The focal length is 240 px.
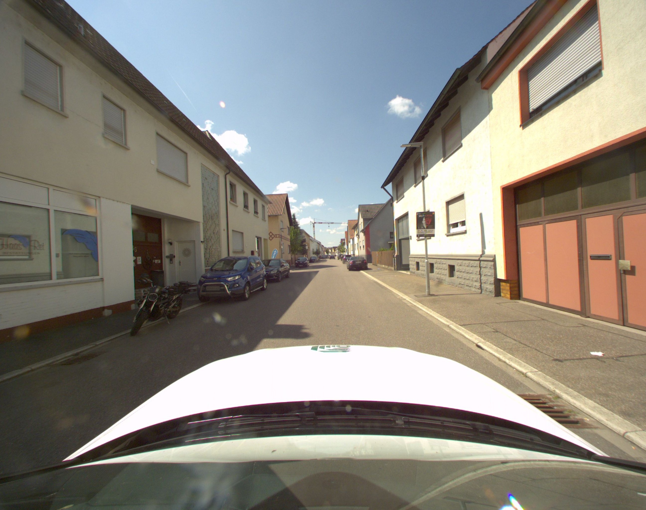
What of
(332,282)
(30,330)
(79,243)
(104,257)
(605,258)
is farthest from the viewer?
(332,282)

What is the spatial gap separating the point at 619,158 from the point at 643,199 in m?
0.80

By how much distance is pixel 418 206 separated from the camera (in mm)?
13534

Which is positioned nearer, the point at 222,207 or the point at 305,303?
the point at 305,303

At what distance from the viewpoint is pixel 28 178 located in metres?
5.13

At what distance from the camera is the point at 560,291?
5.44m

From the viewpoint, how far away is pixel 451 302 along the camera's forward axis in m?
6.70

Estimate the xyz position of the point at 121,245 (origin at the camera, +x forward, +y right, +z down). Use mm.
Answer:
(7294, -6229, -252)

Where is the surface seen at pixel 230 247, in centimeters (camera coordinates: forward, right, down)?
(1506, -605, -37)

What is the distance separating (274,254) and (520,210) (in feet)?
69.4

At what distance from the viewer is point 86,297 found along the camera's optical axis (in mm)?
6240

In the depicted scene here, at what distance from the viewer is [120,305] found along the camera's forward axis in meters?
7.19

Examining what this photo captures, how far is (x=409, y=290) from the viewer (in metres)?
9.22

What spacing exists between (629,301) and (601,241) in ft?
3.61

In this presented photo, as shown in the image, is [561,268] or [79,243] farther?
[79,243]

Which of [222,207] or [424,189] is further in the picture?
[222,207]

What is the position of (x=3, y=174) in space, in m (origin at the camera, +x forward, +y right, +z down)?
(4.71, -6.32, -1.53)

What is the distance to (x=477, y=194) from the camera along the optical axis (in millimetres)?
7924

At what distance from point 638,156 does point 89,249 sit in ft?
39.2

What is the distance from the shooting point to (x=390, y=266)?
21172mm

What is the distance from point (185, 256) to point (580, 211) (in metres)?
14.0

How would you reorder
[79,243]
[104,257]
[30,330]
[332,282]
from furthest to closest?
[332,282] → [104,257] → [79,243] → [30,330]

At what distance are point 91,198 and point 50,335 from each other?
347cm
